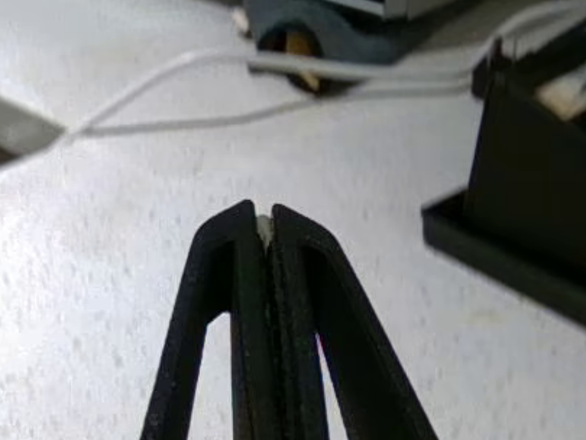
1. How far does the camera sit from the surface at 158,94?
0.616 metres
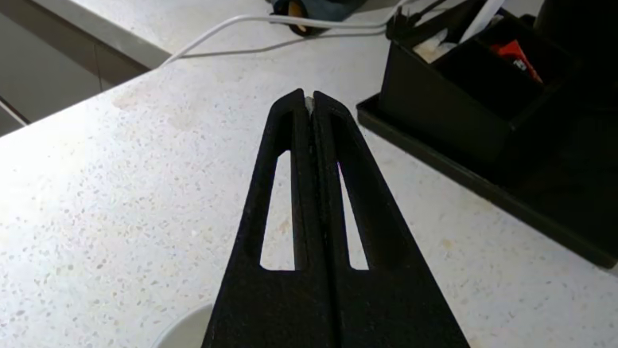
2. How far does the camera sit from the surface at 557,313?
0.360 metres
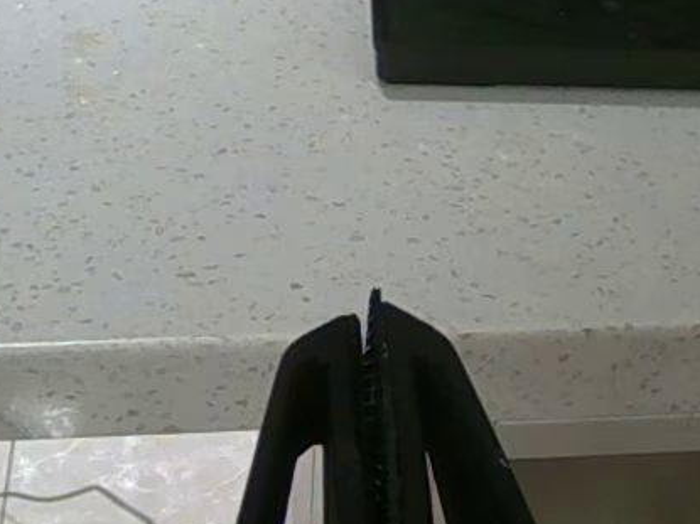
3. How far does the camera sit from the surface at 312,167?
0.395 metres
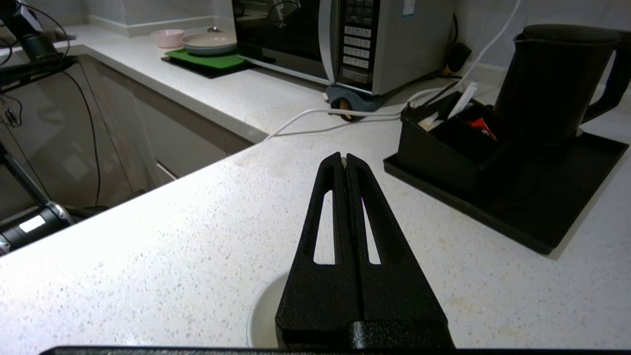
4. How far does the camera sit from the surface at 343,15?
0.629 metres
